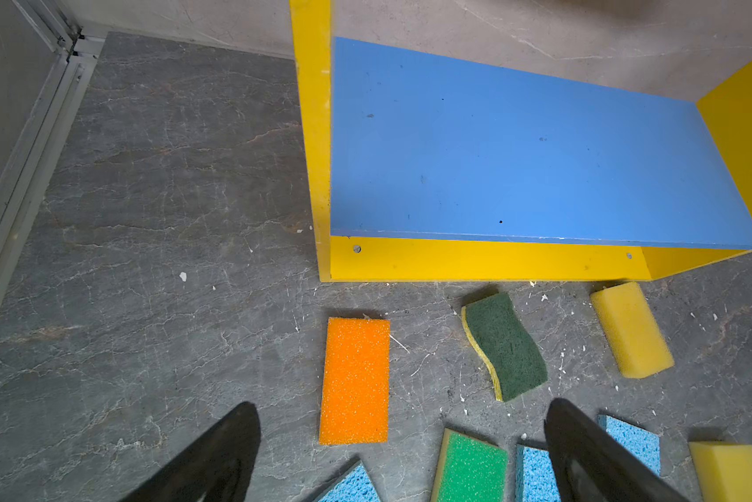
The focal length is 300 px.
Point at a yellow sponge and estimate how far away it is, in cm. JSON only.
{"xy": [638, 344], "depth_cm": 39.5}
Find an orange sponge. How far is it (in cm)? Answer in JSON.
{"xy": [356, 383], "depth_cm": 31.0}
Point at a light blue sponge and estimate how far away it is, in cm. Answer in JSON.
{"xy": [638, 440], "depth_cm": 36.4}
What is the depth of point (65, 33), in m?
0.401
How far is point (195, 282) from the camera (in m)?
0.327
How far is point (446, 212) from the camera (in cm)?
25.8
